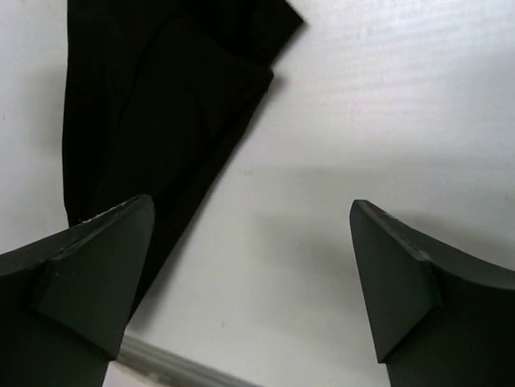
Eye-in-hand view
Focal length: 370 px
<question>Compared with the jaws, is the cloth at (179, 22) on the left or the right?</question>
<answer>left</answer>
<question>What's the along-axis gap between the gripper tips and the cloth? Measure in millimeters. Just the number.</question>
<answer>135</answer>
